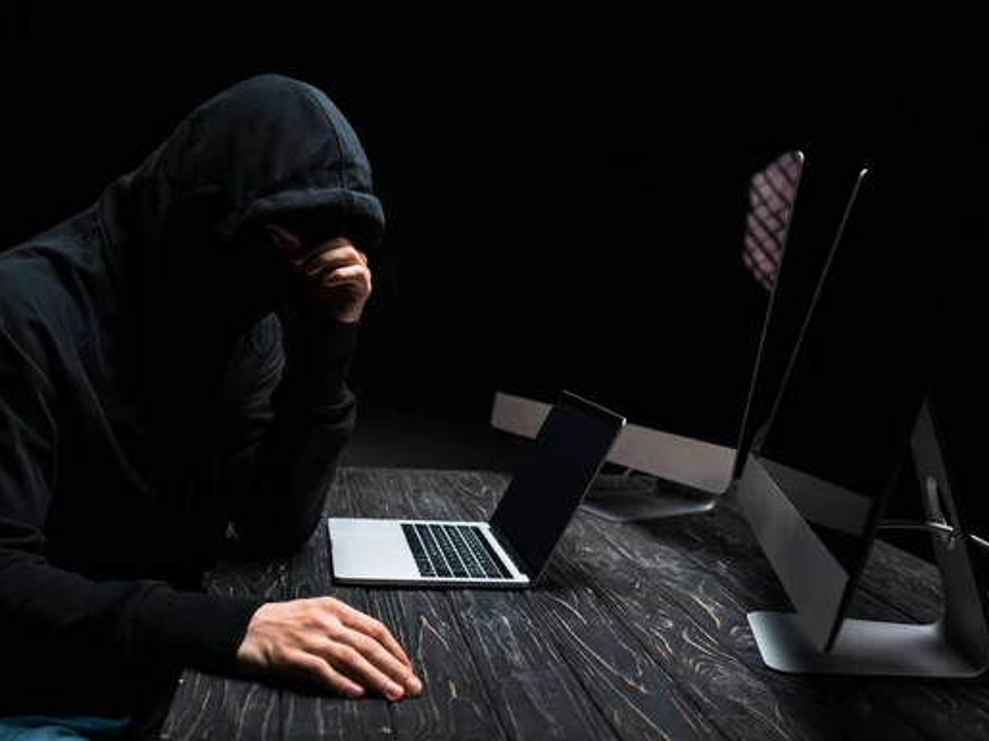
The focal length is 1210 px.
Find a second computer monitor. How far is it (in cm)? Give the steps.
Pixel: (653, 306)
Edge pixels: (611, 459), (715, 160)
Span in the image = √((715 − 611)² + (459 − 160)²) = 317 px
Real span ≈ 40.2 cm
Depth = focal length × real span / span in the image = 1210 × 40.2 / 317 = 153.4 cm
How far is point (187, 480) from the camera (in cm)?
128.2
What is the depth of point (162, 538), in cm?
127.0
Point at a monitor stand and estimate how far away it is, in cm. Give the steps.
Pixel: (905, 642)
Edge pixels: (844, 672), (966, 530)
Span in the image = √((966 − 844)² + (672 − 530)²) = 187 px
Real span ≈ 16.4 cm
Depth = focal length × real span / span in the image = 1210 × 16.4 / 187 = 106.1 cm
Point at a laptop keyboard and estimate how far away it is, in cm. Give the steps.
Pixel: (452, 551)
Edge pixels: (404, 534), (509, 574)
Span in the image = √((509 − 404)² + (574 − 534)²) = 112 px
Real span ≈ 12.0 cm
Depth = focal length × real span / span in the image = 1210 × 12.0 / 112 = 129.6 cm
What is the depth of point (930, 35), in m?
1.883
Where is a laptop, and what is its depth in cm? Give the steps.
Pixel: (507, 526)
Edge pixels: (335, 580), (623, 427)
Span in the image = √((623 − 335)² + (580 − 427)²) = 326 px
Real span ≈ 34.6 cm
Depth = focal length × real span / span in the image = 1210 × 34.6 / 326 = 128.4 cm
